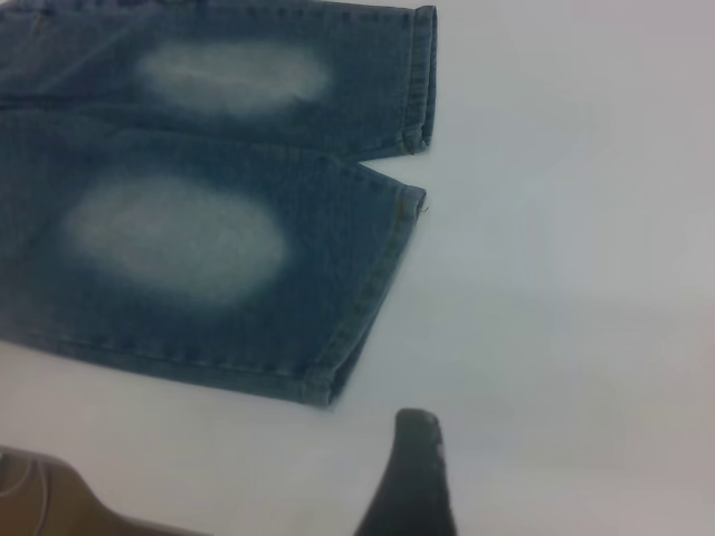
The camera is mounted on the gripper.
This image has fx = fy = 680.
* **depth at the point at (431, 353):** 43.8 centimeters
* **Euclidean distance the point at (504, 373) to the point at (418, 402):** 5.7 centimeters
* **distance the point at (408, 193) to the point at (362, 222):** 4.2 centimeters
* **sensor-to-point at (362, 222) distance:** 49.9 centimeters
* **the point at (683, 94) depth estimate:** 53.6 centimeters
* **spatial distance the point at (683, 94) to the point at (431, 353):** 29.9 centimeters
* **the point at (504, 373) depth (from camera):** 42.6 centimeters
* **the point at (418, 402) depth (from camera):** 42.1 centimeters
